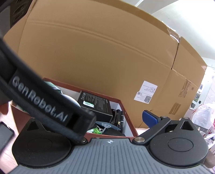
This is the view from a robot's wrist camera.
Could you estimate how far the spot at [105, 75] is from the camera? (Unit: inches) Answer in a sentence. Relative to the camera, the spot at [105, 75] sits at a depth of 14.0 inches.
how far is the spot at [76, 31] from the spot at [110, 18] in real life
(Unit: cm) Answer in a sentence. Measured point to point, the spot at [110, 18] and the spot at [76, 31] are 12.6 centimetres apart.
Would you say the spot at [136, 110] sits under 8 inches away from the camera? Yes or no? No
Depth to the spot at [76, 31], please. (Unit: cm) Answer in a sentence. Measured from the camera, the spot at [76, 31] is 29.3 centimetres away.
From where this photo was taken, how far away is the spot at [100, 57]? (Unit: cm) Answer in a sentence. The spot at [100, 57] sits 33.2 centimetres from the camera.
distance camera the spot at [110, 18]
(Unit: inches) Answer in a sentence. The spot at [110, 18] appears at a camera distance of 11.5 inches.
